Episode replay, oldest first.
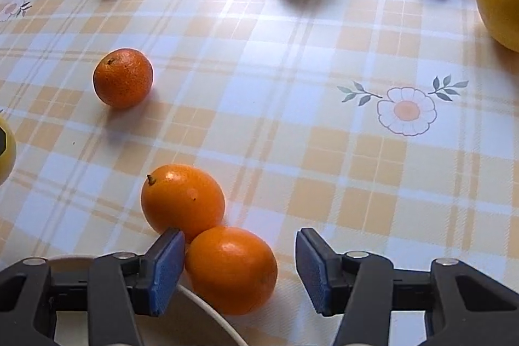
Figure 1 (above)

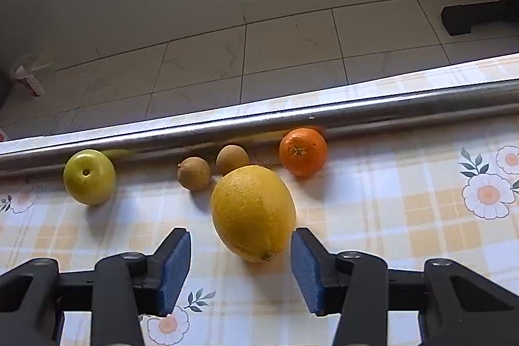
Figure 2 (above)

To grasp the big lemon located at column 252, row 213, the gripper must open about 0.052 m.
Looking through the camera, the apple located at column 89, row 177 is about 0.323 m away.
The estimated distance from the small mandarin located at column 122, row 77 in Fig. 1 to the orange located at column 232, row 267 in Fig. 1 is 0.143 m.
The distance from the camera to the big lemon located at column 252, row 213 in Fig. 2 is 0.242 m.
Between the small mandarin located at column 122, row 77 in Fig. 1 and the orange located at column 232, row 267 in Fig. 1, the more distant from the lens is the small mandarin.
